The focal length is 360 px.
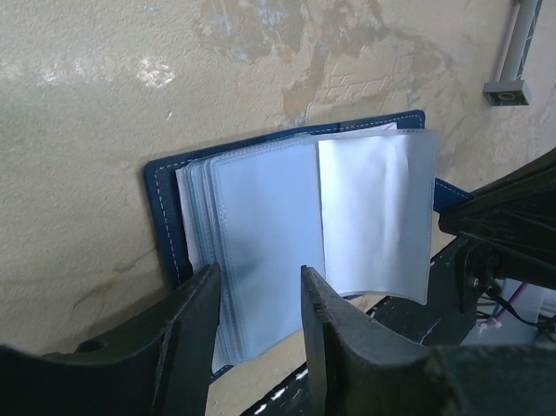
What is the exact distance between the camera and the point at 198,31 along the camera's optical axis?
0.139 metres

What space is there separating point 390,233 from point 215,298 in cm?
12.1

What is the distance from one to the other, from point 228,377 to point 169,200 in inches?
3.83

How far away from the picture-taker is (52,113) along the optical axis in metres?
0.111

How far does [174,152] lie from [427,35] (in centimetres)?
20.5

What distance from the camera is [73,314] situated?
0.408 ft

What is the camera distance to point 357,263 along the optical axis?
20.5 centimetres

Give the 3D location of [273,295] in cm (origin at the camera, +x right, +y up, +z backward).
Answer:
(-0.2, -4.1, -16.9)

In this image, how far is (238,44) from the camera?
151 mm

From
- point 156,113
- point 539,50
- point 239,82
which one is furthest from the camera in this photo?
point 539,50

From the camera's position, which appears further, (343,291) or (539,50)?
(539,50)

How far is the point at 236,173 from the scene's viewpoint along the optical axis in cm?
14.5

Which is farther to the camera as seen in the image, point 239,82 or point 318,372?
point 239,82

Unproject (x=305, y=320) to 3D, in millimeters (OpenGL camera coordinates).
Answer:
(9, -37, -118)

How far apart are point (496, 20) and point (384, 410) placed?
381 millimetres

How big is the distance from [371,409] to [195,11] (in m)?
0.141

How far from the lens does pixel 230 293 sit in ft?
0.502

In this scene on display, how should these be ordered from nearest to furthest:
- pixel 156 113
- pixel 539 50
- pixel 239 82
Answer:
pixel 156 113 → pixel 239 82 → pixel 539 50

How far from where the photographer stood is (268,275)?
0.166 metres

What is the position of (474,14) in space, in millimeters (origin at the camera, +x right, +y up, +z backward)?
(158, 156, -292)

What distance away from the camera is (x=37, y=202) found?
0.368 feet

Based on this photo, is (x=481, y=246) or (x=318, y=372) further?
(x=481, y=246)

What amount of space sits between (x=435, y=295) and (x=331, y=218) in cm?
19.0
